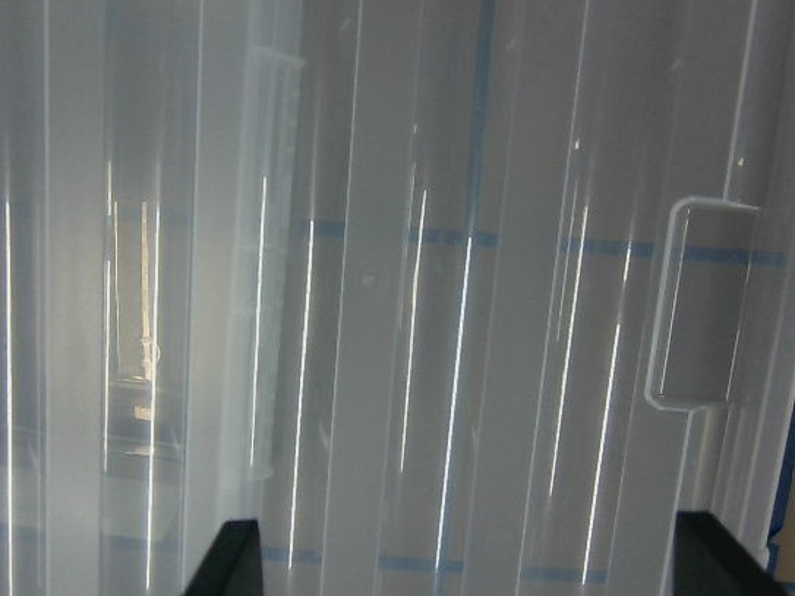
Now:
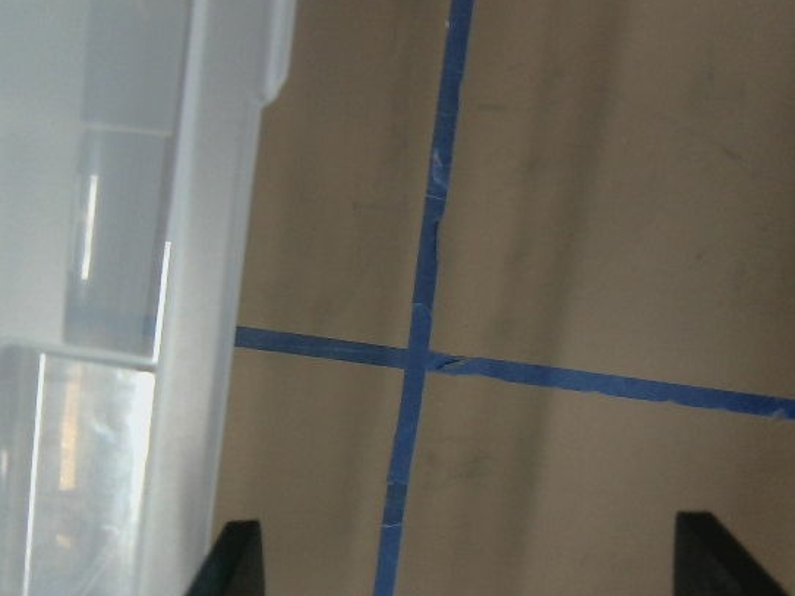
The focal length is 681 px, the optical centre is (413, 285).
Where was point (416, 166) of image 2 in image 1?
[463, 98]
